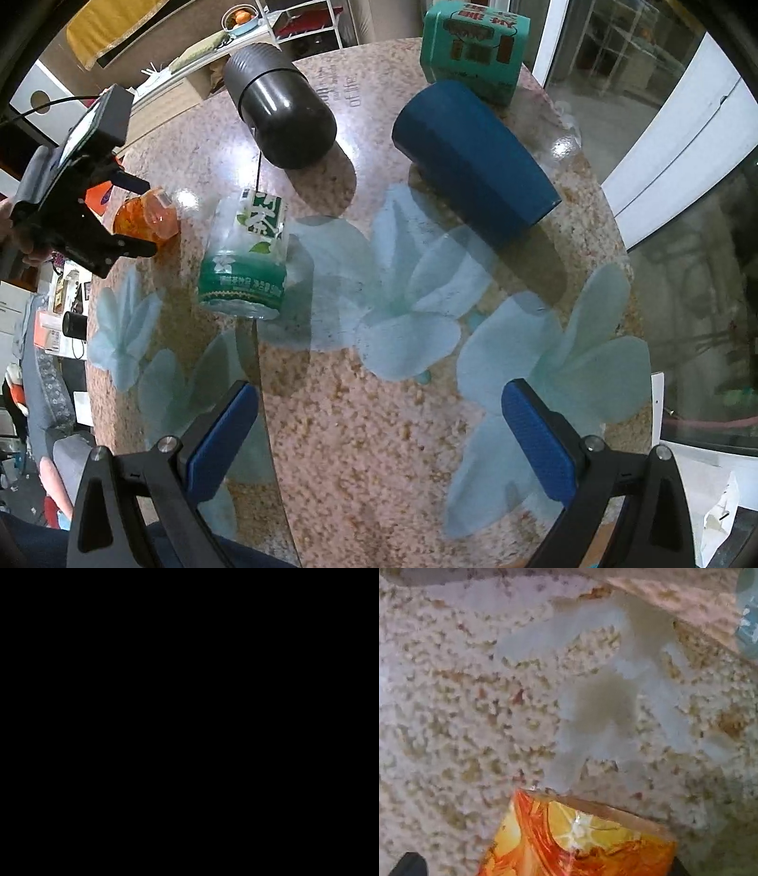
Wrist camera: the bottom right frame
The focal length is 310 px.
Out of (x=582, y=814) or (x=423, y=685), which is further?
(x=423, y=685)

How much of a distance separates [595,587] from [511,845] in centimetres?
12.5

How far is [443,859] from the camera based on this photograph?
12.7 centimetres

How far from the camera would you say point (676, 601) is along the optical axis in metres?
0.148

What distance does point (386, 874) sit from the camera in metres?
0.124

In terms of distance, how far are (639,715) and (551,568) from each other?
3.37 inches

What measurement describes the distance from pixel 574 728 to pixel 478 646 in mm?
59

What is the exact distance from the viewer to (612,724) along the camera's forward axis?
13.9 centimetres

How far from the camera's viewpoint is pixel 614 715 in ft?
0.458

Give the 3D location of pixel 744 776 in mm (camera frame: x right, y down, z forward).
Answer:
(92, 25, 142)

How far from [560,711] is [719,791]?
88mm

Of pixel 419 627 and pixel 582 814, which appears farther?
pixel 419 627

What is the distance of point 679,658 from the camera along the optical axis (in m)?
0.145

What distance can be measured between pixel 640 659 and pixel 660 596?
0.039 metres

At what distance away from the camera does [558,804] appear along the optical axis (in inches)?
3.20

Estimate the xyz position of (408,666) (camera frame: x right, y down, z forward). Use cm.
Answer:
(-7.7, -3.0, 13.5)

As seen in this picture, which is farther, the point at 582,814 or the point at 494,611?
the point at 494,611

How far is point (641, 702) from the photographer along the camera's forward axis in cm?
14.1

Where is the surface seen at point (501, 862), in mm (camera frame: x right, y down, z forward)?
(-20, 41, 84)

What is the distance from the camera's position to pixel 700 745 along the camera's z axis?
0.141 meters

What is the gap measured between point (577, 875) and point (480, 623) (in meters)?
0.119
